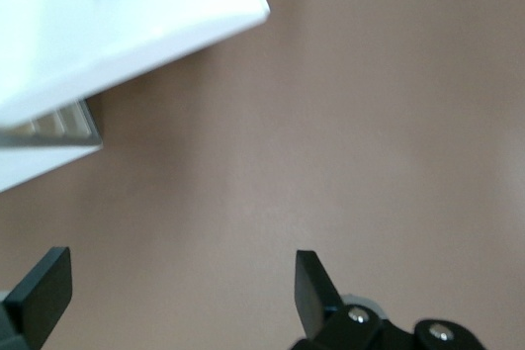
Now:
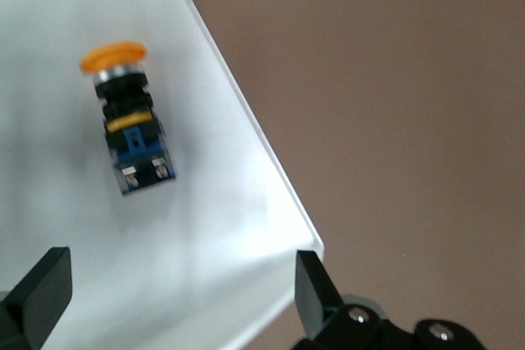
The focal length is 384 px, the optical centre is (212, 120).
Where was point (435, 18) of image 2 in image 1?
out of view
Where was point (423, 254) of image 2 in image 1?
[399, 134]
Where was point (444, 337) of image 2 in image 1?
on the gripper
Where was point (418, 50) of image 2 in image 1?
out of view
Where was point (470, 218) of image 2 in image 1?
[448, 103]
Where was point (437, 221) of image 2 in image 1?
[415, 104]
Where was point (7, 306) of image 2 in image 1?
on the gripper
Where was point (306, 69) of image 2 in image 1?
out of view
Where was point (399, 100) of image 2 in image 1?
out of view
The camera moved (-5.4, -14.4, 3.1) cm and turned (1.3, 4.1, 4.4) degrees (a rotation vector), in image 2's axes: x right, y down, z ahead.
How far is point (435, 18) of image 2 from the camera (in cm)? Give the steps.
In image 1: out of view, so can't triangulate
Depth ~ 46.4 cm
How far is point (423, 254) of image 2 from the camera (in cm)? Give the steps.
In image 1: (399, 134)
Lens distortion: small
With the camera's turn undone = (399, 134) rotated by (-1.3, -4.1, -4.4) degrees = (367, 129)
Parallax in y = 129 - 254 = -125 px
Pixels from centre = 129 - 120 = 9 px
Depth = (focal length * move down - pixels from centre * move ahead) / parallax = (384 * (-14.4) - 9 * 3.1) / (-125) = (-5529.6 - 27.9) / (-125) = -5557.5 / (-125) = 44.5 cm
